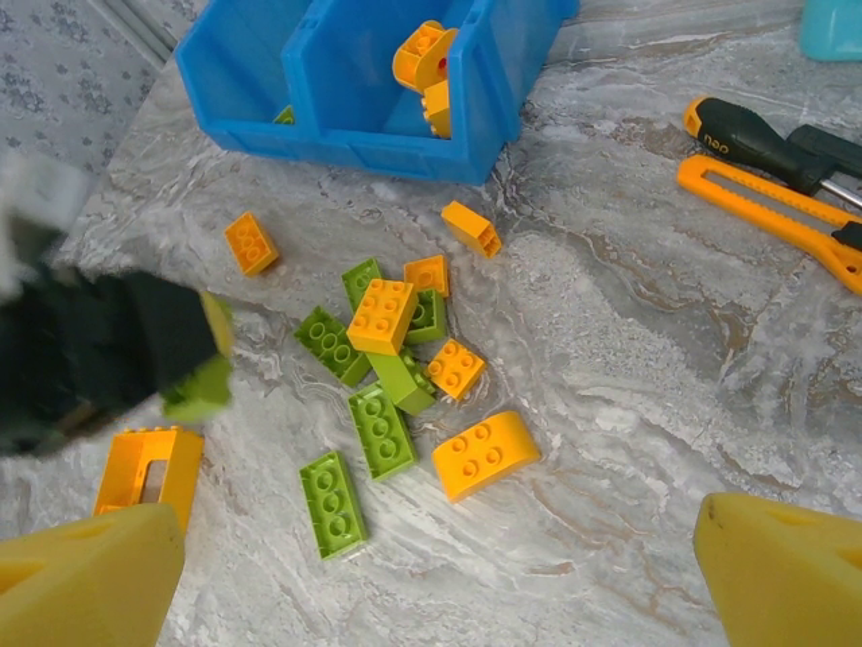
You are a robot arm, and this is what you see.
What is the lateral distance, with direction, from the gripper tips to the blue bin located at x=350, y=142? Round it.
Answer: Around 6 cm left.
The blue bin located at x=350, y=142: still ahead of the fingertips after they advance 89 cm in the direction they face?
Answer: no
